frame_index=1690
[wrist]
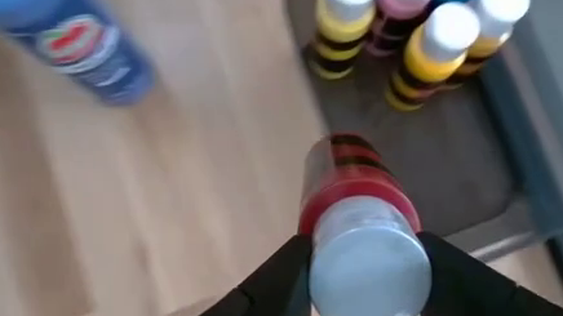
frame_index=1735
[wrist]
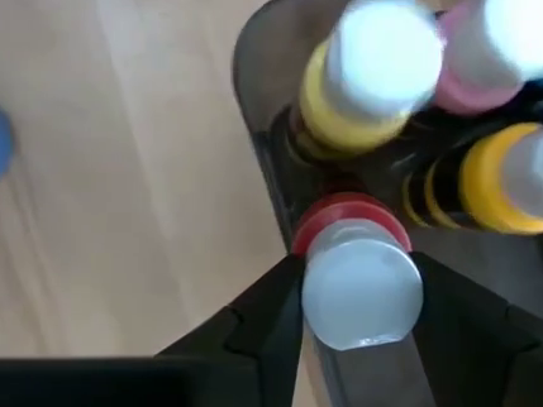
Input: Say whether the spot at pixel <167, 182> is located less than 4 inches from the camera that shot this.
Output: no
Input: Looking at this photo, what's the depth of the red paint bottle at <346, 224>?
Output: 4.0 inches
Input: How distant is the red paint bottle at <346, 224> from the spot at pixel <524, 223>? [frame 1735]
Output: 2.2 inches
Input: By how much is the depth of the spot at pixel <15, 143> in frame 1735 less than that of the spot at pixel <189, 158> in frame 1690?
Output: 4.8 inches
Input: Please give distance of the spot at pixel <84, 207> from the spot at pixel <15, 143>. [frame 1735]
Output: 1.6 inches
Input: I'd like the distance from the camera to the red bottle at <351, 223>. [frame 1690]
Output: 3.6 inches
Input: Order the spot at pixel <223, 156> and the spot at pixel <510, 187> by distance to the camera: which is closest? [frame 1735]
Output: the spot at pixel <510, 187>
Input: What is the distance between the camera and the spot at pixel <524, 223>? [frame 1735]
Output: 4.4 inches
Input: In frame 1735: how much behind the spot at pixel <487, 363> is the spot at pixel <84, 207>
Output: 5.2 inches
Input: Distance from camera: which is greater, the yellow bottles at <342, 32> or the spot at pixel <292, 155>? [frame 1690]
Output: the spot at pixel <292, 155>
